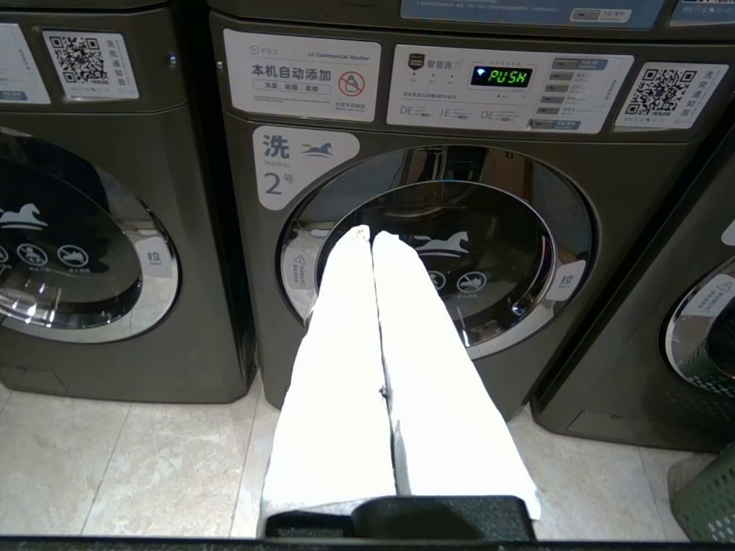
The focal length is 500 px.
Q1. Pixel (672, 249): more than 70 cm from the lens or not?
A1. Yes

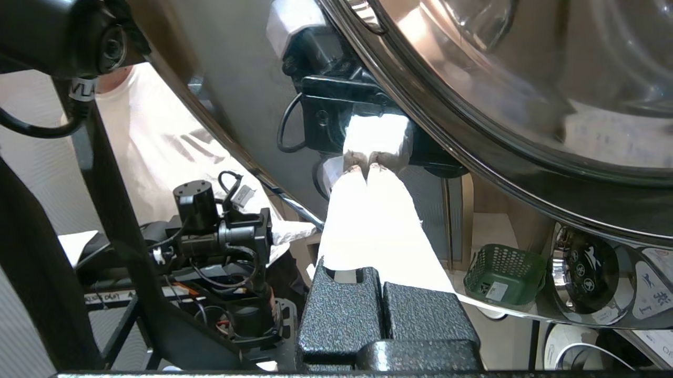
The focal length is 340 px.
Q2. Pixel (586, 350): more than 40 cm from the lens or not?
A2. Yes

